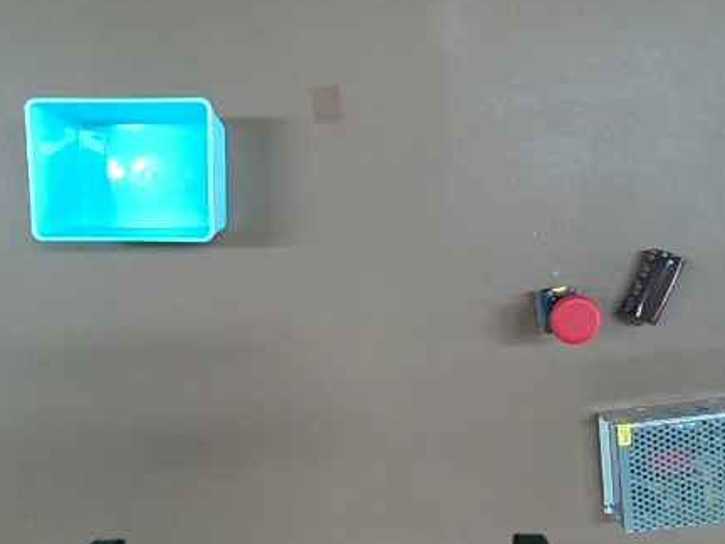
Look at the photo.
### the depth at point (91,336)? Measure in millimeters. Use a full sentence.
Point (91,336) has a depth from the camera of 582 mm.

### Tell me the distance from the viewpoint to the cyan box at (126,170). Measure in millimeters. Use a full sentence.
From where the picture was taken, the cyan box at (126,170) is about 571 mm away.

### Check: point (135,10) nearer than 300 mm to camera?
no

### Distance from point (91,336) to the cyan box at (126,170)? Measure in millimeters. Use a full sentence.
distance from the cyan box at (126,170) to point (91,336) is roughly 152 mm

### What's the camera depth reading for point (289,68)? Measure in millimeters. Use a full sentence.
The camera sees point (289,68) at a depth of 560 mm.

### Distance of point (0,328) from the lens? Measure in millimeters. Use a full sentence.
The camera is separated from point (0,328) by 584 mm.

### In this picture, how far from the camera is point (401,160)? Measure in millimeters. Use a full sentence.
Point (401,160) lies at roughly 564 mm from the camera.

